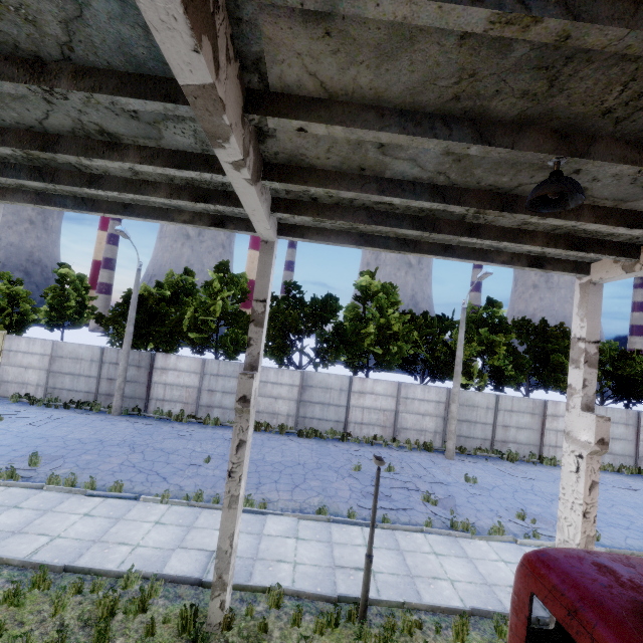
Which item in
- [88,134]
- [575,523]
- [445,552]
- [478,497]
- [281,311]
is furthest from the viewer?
[281,311]

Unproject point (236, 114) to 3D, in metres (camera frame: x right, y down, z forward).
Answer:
(-0.85, -2.08, 3.23)

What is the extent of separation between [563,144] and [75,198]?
8367 millimetres

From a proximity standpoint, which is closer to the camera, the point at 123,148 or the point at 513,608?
the point at 513,608

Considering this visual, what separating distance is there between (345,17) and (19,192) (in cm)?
757

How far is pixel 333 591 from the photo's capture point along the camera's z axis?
7391 mm

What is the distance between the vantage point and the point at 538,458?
19500 mm

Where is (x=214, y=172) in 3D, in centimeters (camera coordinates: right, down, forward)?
(-156, -218, 469)

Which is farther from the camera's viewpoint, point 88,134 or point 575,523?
point 575,523

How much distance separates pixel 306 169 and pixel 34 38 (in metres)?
3.10

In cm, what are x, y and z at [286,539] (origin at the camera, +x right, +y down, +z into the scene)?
(-98, 615, 909)

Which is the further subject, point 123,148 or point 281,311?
point 281,311

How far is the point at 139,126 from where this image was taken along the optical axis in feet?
14.0

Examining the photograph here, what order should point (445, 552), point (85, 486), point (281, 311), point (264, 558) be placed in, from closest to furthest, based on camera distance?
point (264, 558)
point (445, 552)
point (85, 486)
point (281, 311)

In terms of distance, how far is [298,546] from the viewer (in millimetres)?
8852

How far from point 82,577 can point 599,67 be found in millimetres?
11573

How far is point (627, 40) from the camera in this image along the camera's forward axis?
7.56 ft

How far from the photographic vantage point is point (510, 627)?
139 inches

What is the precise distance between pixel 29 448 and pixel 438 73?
58.1 ft

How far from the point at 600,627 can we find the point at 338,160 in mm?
5503

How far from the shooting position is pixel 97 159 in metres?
4.66

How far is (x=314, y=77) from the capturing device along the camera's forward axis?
324cm

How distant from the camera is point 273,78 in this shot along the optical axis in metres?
3.31
